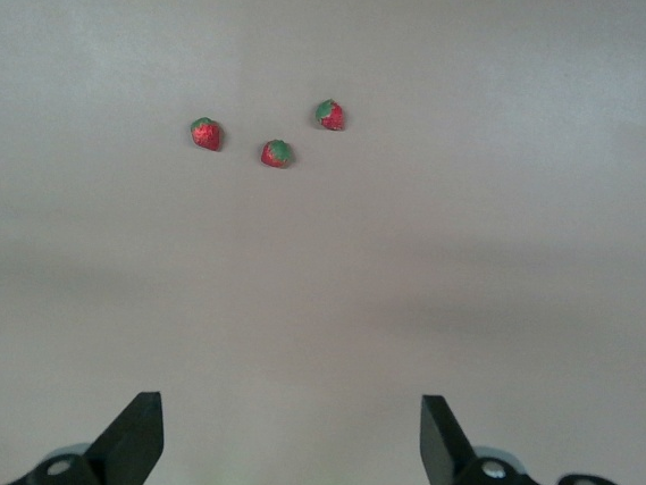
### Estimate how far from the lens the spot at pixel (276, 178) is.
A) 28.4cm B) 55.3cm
B

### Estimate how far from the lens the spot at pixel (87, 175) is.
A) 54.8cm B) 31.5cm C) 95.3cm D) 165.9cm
A

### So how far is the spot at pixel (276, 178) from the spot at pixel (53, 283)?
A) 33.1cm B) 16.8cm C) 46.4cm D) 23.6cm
A

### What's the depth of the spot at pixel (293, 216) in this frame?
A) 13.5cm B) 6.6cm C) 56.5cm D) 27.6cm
C

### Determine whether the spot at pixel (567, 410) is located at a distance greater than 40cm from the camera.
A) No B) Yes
B

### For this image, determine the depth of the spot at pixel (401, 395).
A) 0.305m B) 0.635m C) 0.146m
B

